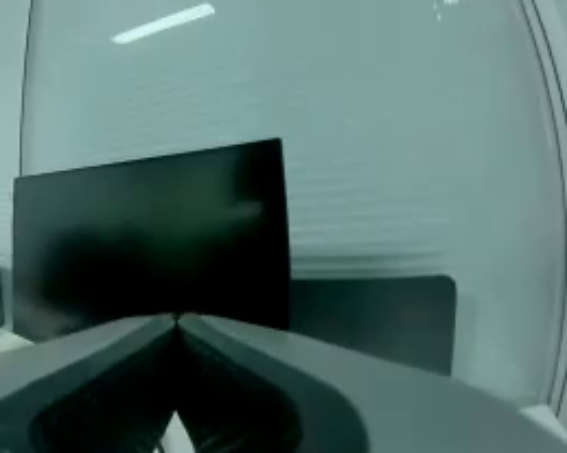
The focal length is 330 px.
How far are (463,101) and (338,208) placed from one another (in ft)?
0.92

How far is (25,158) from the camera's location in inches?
29.52

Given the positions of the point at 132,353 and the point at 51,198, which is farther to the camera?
the point at 51,198

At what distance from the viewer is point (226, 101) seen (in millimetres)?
619

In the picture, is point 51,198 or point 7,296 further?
point 7,296

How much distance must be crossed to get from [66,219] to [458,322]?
0.71 m

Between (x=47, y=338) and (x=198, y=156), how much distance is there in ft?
1.62

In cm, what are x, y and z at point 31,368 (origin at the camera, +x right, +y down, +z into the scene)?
(-5.3, 3.6, 6.0)

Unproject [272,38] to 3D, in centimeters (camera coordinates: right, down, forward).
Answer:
(-0.4, -36.1, 58.8)

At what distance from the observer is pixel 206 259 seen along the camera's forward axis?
0.45m

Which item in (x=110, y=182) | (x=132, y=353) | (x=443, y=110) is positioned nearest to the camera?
(x=132, y=353)

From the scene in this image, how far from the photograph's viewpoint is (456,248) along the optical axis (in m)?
0.56

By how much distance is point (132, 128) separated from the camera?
669 millimetres

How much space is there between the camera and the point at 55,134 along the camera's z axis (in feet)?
2.36

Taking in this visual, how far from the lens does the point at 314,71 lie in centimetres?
58.2

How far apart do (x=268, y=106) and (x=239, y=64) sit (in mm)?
108

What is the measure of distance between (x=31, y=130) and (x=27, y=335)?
1.928 ft

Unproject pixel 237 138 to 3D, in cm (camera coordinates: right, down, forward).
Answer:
(-8.4, -16.8, 62.3)

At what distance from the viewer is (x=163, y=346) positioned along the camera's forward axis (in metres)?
0.10

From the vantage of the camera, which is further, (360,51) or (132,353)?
(360,51)

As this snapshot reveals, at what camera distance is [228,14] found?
1.962ft

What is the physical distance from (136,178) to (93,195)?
0.345ft

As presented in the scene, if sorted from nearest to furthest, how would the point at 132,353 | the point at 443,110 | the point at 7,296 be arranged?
1. the point at 132,353
2. the point at 443,110
3. the point at 7,296
